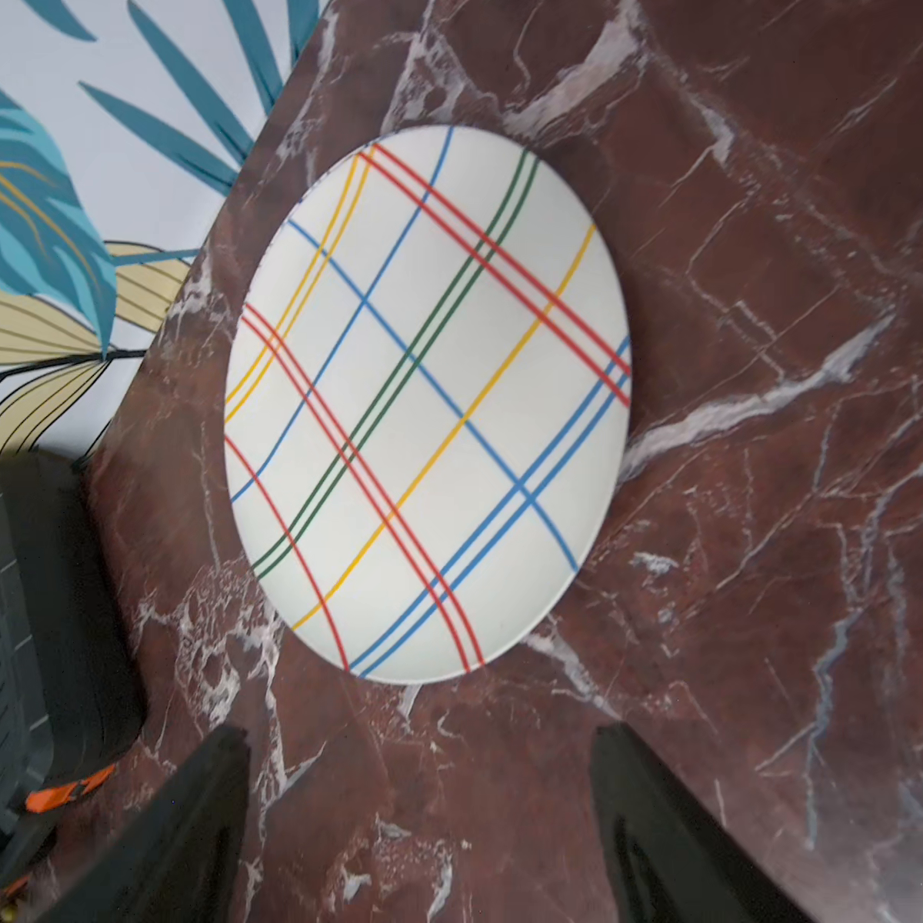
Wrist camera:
Q1. Find the plate. Give the pixel, then the depth in inches.
A1. (428, 401), 10.3 inches

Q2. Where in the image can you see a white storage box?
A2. This image doesn't seem to have a white storage box in it.

